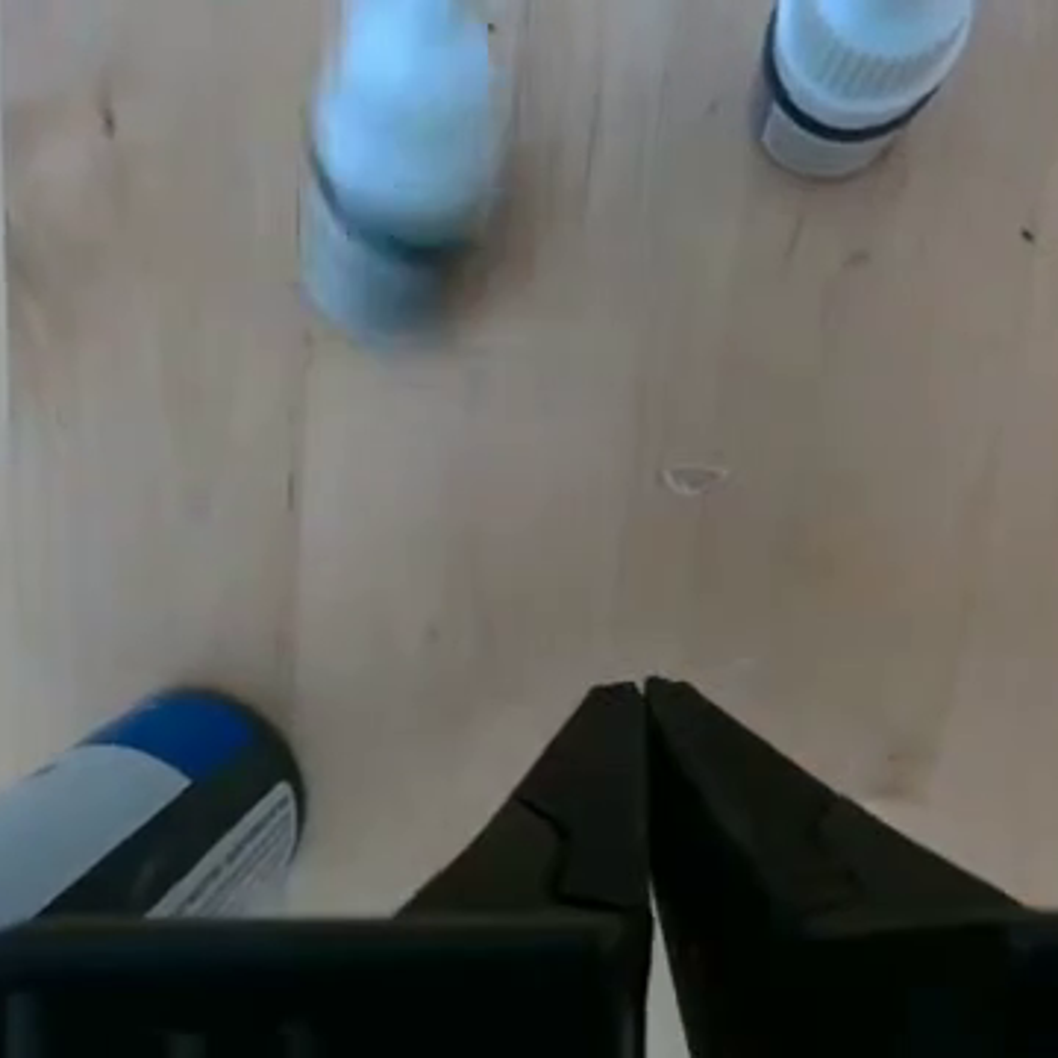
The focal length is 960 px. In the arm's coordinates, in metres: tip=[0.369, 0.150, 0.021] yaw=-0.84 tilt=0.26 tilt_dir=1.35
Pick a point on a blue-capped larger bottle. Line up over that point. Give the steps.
Blue-capped larger bottle: pixel (145, 827)
Spot straight below the gripper: (642, 654)
Error right in the image ≈ -0.056 m
Error up in the image ≈ -0.014 m
Image right, in the arm's axes = (cos(yaw), sin(yaw)) = (cos(-0.84), sin(-0.84)) = (0.667, -0.745)
Image up, in the arm's axes = (-sin(yaw), cos(yaw)) = (0.745, 0.667)
Move = error right × image right + error up × image up = -0.056 × (0.667, -0.745) + (-0.014) × (0.745, 0.667) = (-0.048, 0.032) m
Target = tip + move = (0.369, 0.150) + (-0.048, 0.032) = (0.321, 0.182) m
Distance to move = √((-0.048)² + 0.032²) = 0.058 m
Lined up before moving (within 0.02 m)? 0.058 ≥ 0.02, so no
